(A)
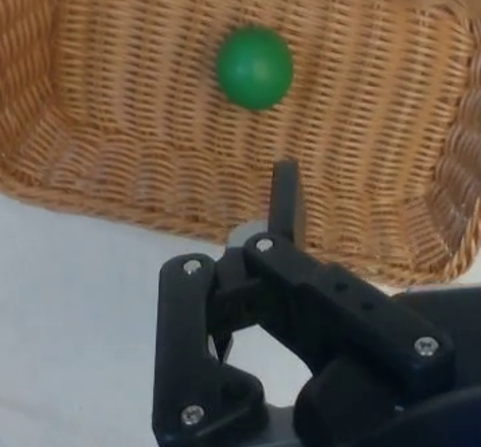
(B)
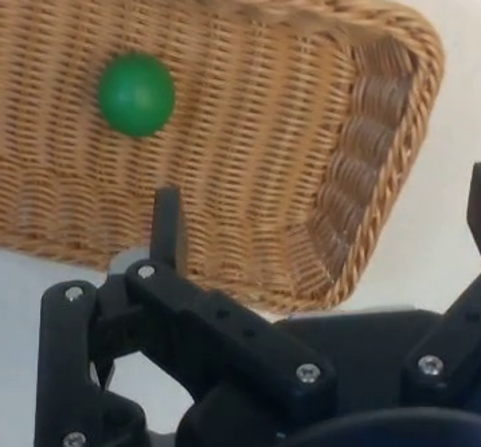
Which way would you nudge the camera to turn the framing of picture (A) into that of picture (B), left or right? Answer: Right
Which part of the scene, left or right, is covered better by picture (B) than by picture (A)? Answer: Right
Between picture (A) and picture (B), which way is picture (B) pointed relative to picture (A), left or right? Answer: Right
